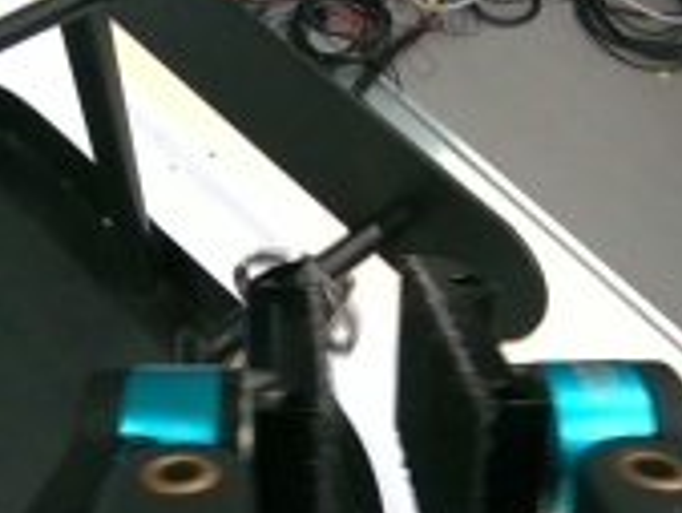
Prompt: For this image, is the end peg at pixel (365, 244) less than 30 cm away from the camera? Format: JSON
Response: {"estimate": true}

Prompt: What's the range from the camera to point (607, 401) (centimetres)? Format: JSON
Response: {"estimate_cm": 7.9}

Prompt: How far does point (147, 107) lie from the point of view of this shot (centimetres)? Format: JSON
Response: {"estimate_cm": 37.2}

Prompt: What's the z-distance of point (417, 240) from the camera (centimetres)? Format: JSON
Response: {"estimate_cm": 13.9}

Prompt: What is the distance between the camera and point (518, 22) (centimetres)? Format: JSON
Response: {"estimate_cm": 150.2}

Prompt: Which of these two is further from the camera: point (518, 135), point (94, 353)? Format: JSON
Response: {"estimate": "point (518, 135)"}

